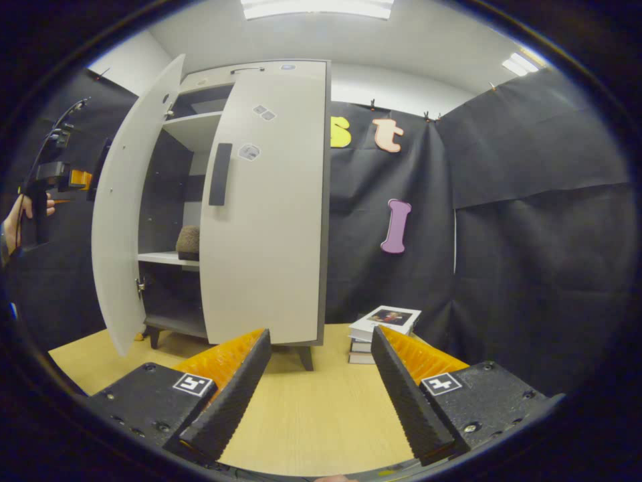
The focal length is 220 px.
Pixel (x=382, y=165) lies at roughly 101.8 centimetres from the camera.
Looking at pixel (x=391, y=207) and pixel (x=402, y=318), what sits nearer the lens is pixel (x=402, y=318).
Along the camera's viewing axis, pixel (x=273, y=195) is 43.3 centimetres out.
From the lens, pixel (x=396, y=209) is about 102.3 centimetres away.
